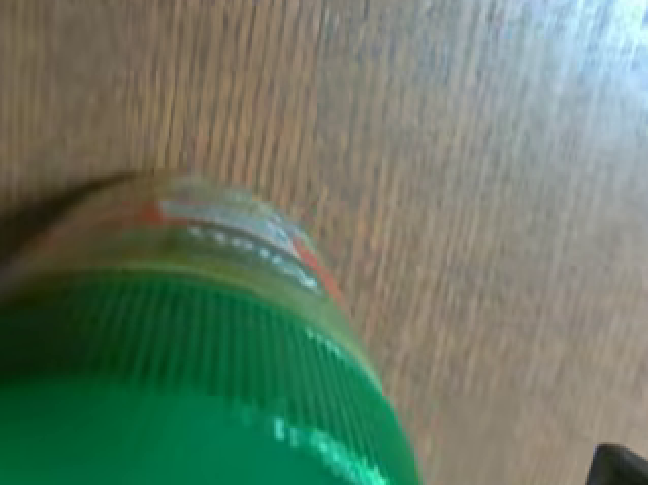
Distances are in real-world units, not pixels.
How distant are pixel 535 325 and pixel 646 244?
2.8 cm

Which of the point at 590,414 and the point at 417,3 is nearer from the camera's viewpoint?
the point at 417,3

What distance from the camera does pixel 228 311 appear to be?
0.205 ft

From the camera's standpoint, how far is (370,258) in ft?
0.448

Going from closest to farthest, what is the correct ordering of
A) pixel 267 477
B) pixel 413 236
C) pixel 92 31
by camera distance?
pixel 267 477 → pixel 92 31 → pixel 413 236

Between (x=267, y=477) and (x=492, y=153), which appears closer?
(x=267, y=477)

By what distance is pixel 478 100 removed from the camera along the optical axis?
130mm

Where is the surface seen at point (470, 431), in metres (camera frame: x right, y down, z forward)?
(0.032, 0.042, 0.152)

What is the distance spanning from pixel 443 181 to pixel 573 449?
2.83 inches

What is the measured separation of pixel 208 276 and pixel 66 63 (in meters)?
0.071

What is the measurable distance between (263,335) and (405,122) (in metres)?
0.078

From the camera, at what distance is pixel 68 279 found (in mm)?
64

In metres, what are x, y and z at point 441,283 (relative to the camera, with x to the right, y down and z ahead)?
(0.024, 0.008, 0.140)

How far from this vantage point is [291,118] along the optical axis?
0.413ft

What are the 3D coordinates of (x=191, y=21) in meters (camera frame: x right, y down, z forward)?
(-0.024, -0.040, 0.118)

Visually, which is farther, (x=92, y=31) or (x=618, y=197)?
(x=618, y=197)

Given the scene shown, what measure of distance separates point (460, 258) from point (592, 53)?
0.046 metres

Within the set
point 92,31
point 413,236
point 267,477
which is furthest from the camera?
point 413,236

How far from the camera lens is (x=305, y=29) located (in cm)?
12.1

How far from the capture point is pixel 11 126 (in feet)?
0.390

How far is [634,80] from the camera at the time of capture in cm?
13.3

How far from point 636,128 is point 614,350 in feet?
0.157

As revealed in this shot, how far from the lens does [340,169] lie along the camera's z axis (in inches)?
5.12
